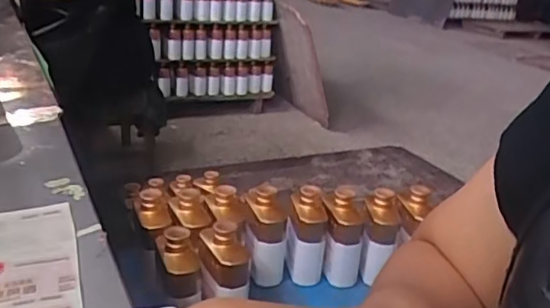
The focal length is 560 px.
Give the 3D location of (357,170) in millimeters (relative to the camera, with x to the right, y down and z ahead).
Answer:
(299, 60, 2040)

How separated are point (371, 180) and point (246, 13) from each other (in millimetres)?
1295

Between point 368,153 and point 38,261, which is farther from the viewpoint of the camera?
point 368,153

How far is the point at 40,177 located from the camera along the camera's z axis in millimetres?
607

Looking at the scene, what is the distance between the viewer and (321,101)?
2.859 m

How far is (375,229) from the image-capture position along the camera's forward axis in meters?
1.006

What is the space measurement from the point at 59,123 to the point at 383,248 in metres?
0.591

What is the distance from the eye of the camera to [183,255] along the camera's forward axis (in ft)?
2.767

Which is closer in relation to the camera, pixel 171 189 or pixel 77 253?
pixel 77 253

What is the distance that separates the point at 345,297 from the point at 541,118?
792mm

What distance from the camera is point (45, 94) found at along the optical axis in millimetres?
872

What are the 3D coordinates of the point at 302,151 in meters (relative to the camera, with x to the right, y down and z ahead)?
(0.122, -0.012, 2.513)

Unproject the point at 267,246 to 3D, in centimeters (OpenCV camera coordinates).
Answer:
(-1.3, 16.9, 102.1)

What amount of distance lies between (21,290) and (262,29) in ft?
8.466

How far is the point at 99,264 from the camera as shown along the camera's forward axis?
0.469m

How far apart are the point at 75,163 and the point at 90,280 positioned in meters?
0.226

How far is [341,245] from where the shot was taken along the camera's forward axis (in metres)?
1.009

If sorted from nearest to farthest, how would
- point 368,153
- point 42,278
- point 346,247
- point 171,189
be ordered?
point 42,278
point 346,247
point 171,189
point 368,153

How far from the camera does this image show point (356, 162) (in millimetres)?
2079

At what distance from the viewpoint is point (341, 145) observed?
2637mm

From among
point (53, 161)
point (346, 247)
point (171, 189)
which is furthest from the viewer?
point (171, 189)

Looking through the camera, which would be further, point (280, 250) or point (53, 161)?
point (280, 250)

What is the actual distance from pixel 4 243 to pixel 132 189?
958 millimetres
